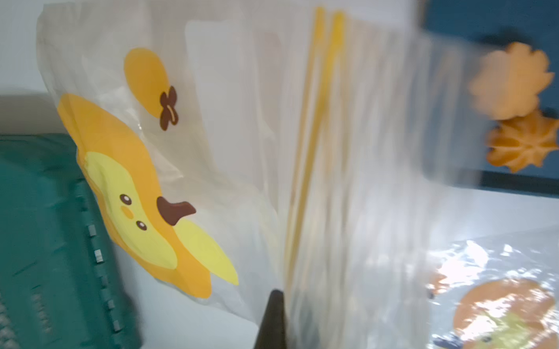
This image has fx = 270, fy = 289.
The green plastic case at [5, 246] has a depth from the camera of 0.23 m.
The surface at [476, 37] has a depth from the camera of 0.16 m.
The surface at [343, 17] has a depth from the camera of 0.17 m.
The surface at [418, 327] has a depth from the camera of 0.24 m.
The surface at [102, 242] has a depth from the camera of 0.25 m.
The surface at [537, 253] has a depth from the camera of 0.20 m.
